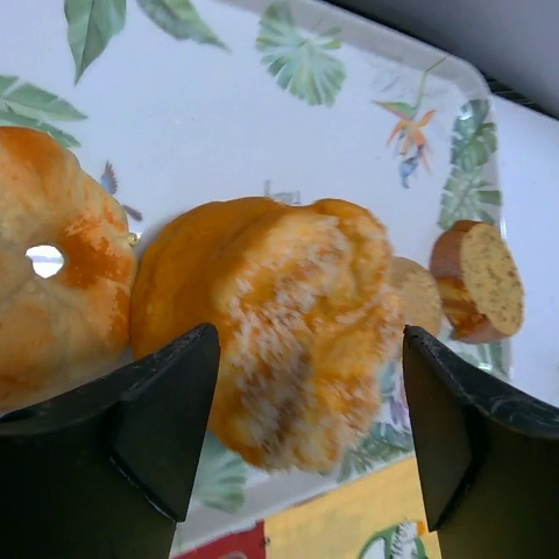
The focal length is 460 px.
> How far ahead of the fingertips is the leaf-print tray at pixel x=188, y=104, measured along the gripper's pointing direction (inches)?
I'd say 5.9 inches.
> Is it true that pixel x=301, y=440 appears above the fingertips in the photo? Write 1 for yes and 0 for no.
0.
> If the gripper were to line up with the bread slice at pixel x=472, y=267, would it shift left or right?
Right, that's it.
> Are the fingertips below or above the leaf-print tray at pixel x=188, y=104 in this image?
In the image, the fingertips are below the leaf-print tray at pixel x=188, y=104.
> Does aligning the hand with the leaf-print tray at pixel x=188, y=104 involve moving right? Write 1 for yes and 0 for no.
0
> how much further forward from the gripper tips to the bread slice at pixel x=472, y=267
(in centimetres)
About 16.1 centimetres.
